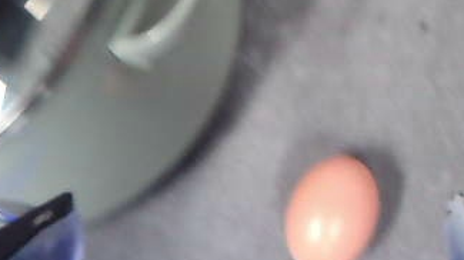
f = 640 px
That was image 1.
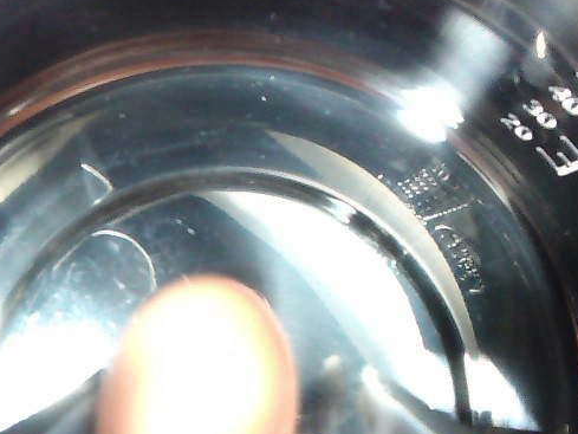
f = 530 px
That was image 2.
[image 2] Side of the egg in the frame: left.
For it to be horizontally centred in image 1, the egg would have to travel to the left.
